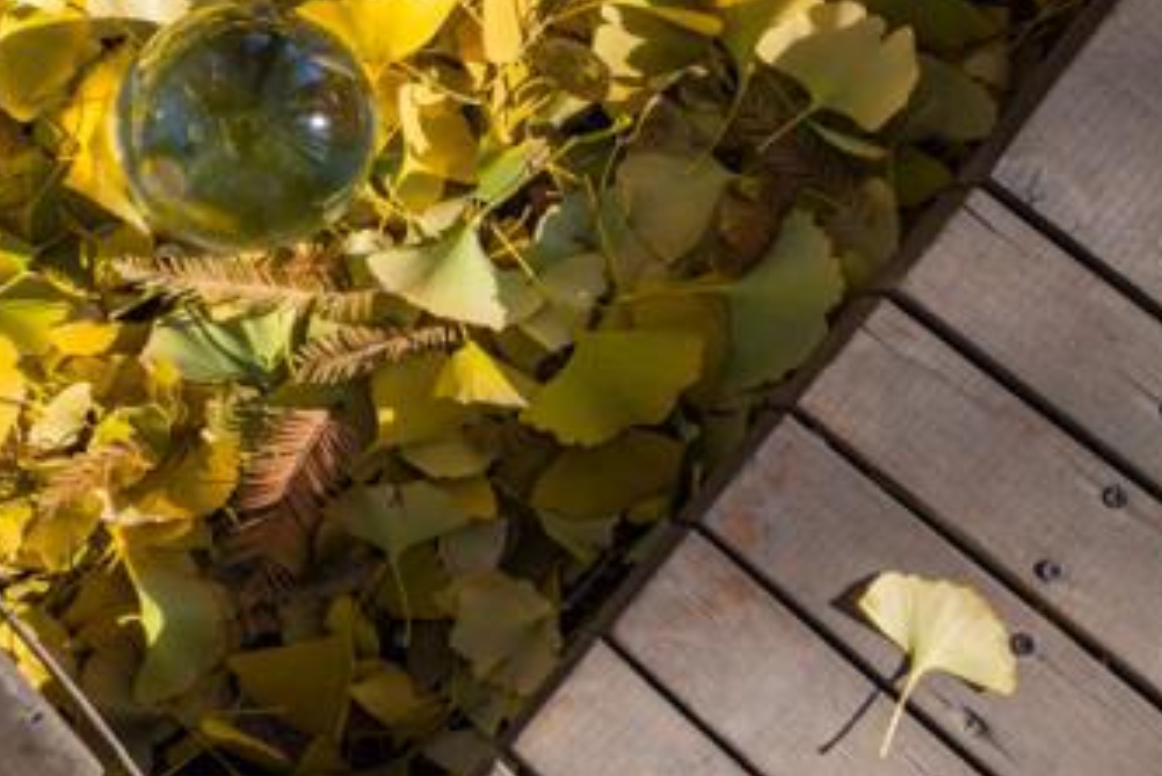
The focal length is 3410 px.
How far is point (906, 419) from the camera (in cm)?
105.8
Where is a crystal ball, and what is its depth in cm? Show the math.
Pixel: (245, 130)
Edge pixels: (120, 144), (370, 113)
Apparent size = sqrt((370 - 120)^2 + (144 - 113)^2) = 252 px
Physical size: about 7.9 cm
Depth = focal length * physical size / apparent size = 3410 * 7.9 / 252 = 106.9 cm
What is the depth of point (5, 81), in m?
1.13
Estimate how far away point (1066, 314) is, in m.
1.06
